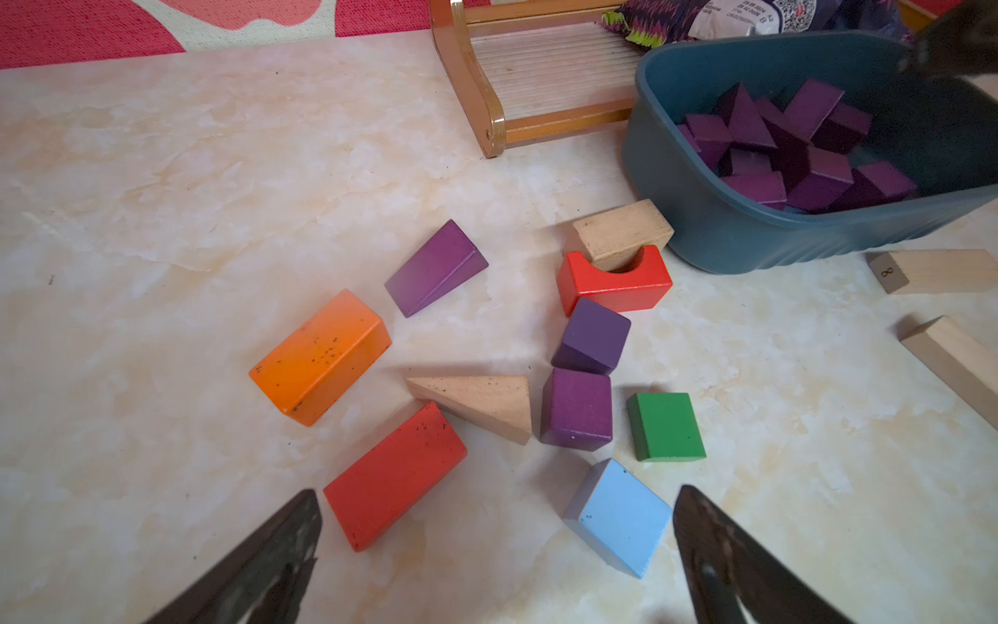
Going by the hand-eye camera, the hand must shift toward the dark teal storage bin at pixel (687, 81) up.
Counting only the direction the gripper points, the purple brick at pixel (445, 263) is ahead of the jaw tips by 5.5 inches.
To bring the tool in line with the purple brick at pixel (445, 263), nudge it left.
